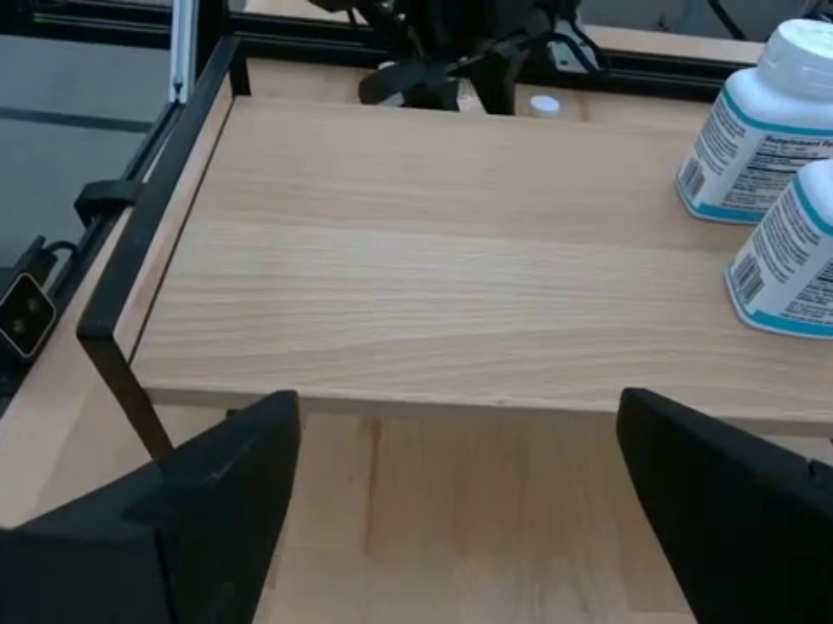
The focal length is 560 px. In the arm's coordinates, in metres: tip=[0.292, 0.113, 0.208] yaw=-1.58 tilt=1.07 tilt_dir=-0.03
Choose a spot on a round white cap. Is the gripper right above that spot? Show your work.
Round white cap: at (819, 54)
Where the gripper would land: (427, 540)
Error right in the picture ≈ 0.150 m
Error up in the picture ≈ 0.156 m
Picture right, in the arm's axes = (cos(yaw), sin(yaw)) = (cos(-1.58), sin(-1.58)) = (-0.009, -1.000)
Picture up, in the arm's axes = (-sin(yaw), cos(yaw)) = (1.000, -0.009)
Move = error right × picture right + error up × picture up = 0.150 × (-0.009, -1.000) + 0.156 × (1.000, -0.009) = (0.155, -0.151) m
Target = tip + move = (0.292, 0.113) + (0.155, -0.151) = (0.447, -0.038) m
Length of the move = √(0.155² + (-0.151)²) = 0.216 m
Lined up (within 0.02 m)? 0.216 ≥ 0.02, so no
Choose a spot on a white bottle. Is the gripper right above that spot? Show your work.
White bottle: at (780, 122)
Where the gripper would land: (427, 540)
Error right in the picture ≈ 0.148 m
Error up in the picture ≈ 0.154 m
Picture right, in the arm's axes = (cos(yaw), sin(yaw)) = (cos(-1.58), sin(-1.58)) = (-0.009, -1.000)
Picture up, in the arm's axes = (-sin(yaw), cos(yaw)) = (1.000, -0.009)
Move = error right × picture right + error up × picture up = 0.148 × (-0.009, -1.000) + 0.154 × (1.000, -0.009) = (0.153, -0.149) m
Target = tip + move = (0.292, 0.113) + (0.153, -0.149) = (0.445, -0.036) m
Length of the move = √(0.153² + (-0.149)²) = 0.214 m
Lined up (within 0.02 m)? 0.214 ≥ 0.02, so no
